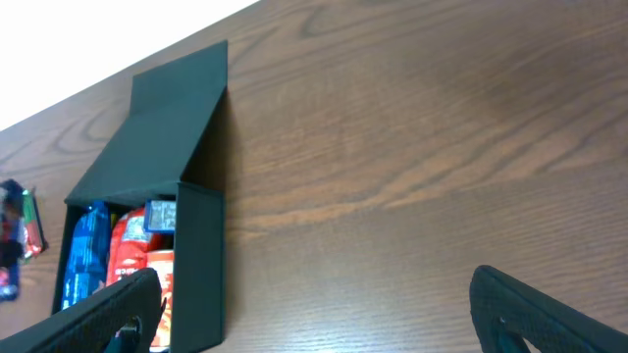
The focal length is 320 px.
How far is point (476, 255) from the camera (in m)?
0.29
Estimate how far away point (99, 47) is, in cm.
54.4
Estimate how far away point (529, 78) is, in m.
0.31
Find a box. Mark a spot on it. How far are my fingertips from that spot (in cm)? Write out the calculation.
Where the fingertips would meet: at (310, 291), depth ≈ 9.5 cm
Box: at (133, 175), depth ≈ 39.3 cm
Forward = object depth − fingertip depth = 39.3 − 9.5 = 29.8 cm
Right of the fingertips ≈ -22.0 cm
Down from the fingertips ≈ -3.5 cm
Distance = √(forward² + right² + down²) = √(29.8² + (-22.0)² + (-3.5)²) = 37.2 cm
